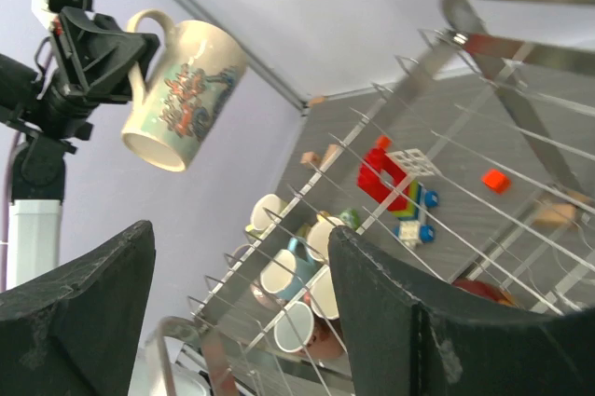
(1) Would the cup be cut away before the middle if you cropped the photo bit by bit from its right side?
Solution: no
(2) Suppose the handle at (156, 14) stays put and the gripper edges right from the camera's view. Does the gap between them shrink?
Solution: no
